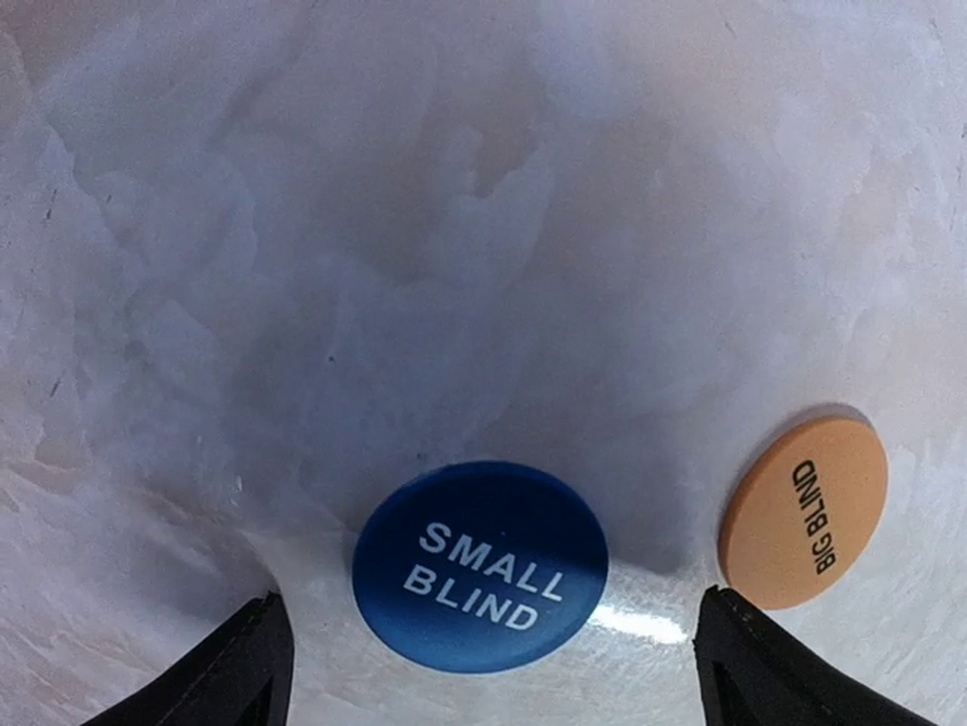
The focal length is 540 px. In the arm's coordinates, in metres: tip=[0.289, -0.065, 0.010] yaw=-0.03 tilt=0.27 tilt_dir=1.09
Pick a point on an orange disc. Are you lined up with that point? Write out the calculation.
Orange disc: at (804, 513)
Spot straight below the gripper: (489, 619)
Offset right in the picture ≈ 0.071 m
Offset up in the picture ≈ 0.014 m
Picture right, in the arm's axes = (cos(yaw), sin(yaw)) = (cos(-0.03), sin(-0.03)) = (1.000, -0.030)
Picture up, in the arm's axes = (-sin(yaw), cos(yaw)) = (0.030, 1.000)
Move = offset right × picture right + offset up × picture up = 0.071 × (1.000, -0.030) + 0.014 × (0.030, 1.000) = (0.071, 0.012) m
Target = tip + move = (0.289, -0.065) + (0.071, 0.012) = (0.360, -0.053) m
Distance to move = √(0.071² + 0.012²) = 0.072 m
Lined up (within 0.02 m)? 0.072 ≥ 0.02, so no
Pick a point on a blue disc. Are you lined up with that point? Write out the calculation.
Blue disc: at (481, 560)
Spot straight below the gripper: (489, 619)
Offset right in the picture ≈ -0.001 m
Offset up in the picture ≈ 0.015 m
Picture right, in the arm's axes = (cos(yaw), sin(yaw)) = (cos(-0.03), sin(-0.03)) = (1.000, -0.030)
Picture up, in the arm's axes = (-sin(yaw), cos(yaw)) = (0.030, 1.000)
Move = offset right × picture right + offset up × picture up = -0.001 × (1.000, -0.030) + 0.015 × (0.030, 1.000) = (-0.001, 0.015) m
Target = tip + move = (0.289, -0.065) + (-0.001, 0.015) = (0.288, -0.050) m
Distance to move = √((-0.001)² + 0.015²) = 0.015 m
Lined up (within 0.02 m)? 0.015 < 0.02, so yes
